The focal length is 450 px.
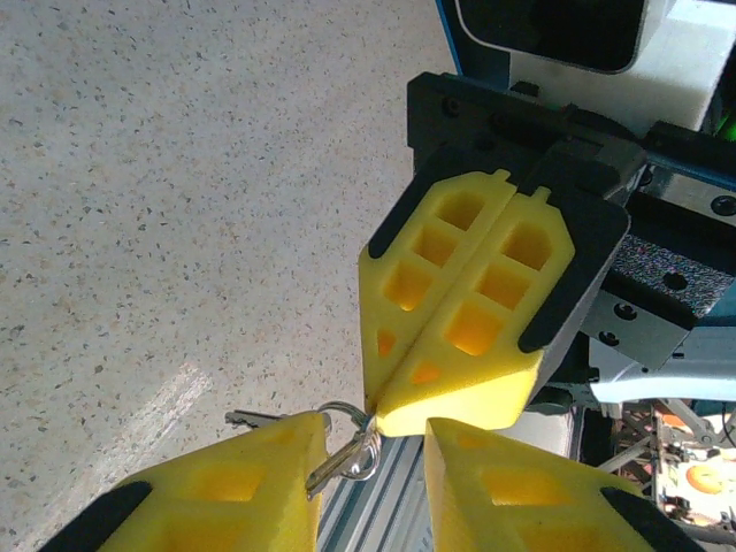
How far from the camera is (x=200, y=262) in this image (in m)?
0.251

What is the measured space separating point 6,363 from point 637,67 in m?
0.237

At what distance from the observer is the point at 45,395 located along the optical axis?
0.186 metres

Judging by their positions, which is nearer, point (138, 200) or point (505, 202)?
point (505, 202)

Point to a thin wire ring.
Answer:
(340, 405)

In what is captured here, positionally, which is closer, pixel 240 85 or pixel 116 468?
pixel 116 468

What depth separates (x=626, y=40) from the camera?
8.7cm

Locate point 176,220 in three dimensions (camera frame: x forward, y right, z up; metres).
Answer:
(0.241, -0.103, 0.030)

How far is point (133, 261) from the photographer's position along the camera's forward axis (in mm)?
220

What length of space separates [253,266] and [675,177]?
22.7 centimetres

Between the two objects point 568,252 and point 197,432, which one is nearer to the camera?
point 568,252

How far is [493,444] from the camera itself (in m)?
0.076

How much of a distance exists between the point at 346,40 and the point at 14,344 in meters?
0.331

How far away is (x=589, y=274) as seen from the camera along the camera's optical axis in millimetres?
96

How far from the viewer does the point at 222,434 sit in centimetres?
25.5

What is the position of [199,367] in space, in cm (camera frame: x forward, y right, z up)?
(24.6, -9.3, -5.1)

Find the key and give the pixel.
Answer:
[260,419]

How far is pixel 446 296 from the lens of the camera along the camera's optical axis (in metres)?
0.102

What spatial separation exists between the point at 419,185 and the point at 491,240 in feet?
0.083
